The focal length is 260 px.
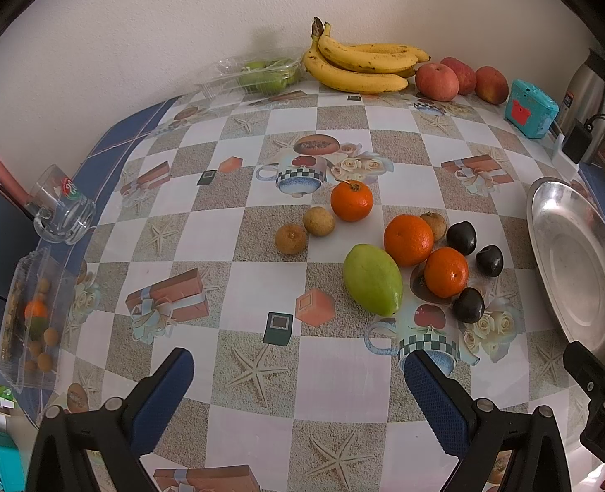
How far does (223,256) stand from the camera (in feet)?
0.735

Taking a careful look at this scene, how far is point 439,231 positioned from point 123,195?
1.321 ft

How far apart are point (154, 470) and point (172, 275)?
18.9 cm

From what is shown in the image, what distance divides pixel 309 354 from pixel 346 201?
0.123 meters

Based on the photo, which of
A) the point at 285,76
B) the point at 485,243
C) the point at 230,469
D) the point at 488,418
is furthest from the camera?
the point at 285,76

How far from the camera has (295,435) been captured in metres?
0.140

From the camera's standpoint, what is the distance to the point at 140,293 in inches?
8.52

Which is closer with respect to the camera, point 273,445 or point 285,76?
point 273,445

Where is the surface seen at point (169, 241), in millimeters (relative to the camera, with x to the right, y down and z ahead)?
(-141, -8, 244)

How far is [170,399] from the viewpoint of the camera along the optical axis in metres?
0.073

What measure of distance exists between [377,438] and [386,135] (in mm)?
310

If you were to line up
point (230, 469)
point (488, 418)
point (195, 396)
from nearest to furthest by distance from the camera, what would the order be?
point (488, 418) < point (230, 469) < point (195, 396)

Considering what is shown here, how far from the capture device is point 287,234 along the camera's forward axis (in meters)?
0.199

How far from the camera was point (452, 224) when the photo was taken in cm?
21.1

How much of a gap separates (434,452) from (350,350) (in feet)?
0.347

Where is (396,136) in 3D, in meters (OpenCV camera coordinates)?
(0.114, -0.137, 0.278)

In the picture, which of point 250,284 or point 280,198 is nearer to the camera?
point 250,284

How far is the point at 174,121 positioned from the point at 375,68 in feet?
1.193

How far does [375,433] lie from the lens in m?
0.134

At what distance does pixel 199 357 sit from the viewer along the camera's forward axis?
178mm

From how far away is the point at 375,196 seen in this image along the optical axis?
0.236 metres

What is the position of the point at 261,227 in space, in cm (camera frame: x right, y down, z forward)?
(-3.7, -1.8, 23.4)
